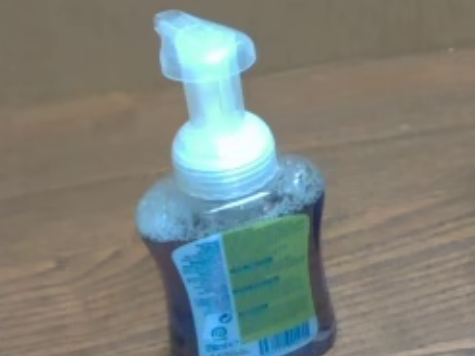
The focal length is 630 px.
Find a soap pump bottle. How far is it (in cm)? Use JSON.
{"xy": [227, 214], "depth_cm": 25.2}
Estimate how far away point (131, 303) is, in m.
0.354
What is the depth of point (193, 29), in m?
0.241
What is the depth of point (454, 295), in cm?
34.0
